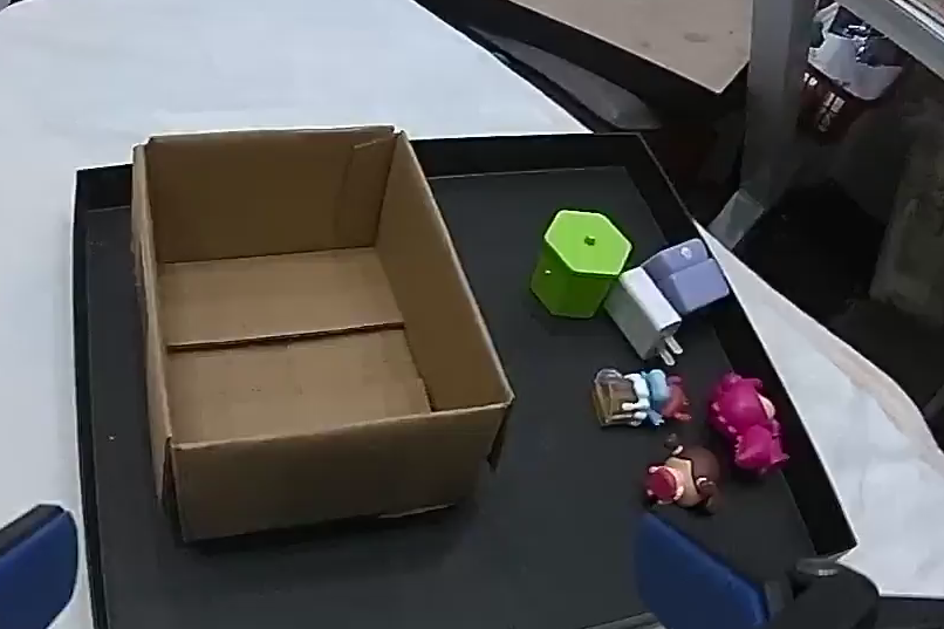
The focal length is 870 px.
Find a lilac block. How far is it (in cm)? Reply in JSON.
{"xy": [689, 278], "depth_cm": 52.9}
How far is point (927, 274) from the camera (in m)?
0.773
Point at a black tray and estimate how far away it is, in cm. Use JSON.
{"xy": [487, 592], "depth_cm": 42.1}
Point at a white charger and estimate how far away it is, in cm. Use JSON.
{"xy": [645, 316], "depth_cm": 51.8}
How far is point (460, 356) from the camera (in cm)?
43.6
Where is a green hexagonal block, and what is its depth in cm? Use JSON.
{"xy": [577, 260], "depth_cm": 51.7}
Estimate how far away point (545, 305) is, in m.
0.550
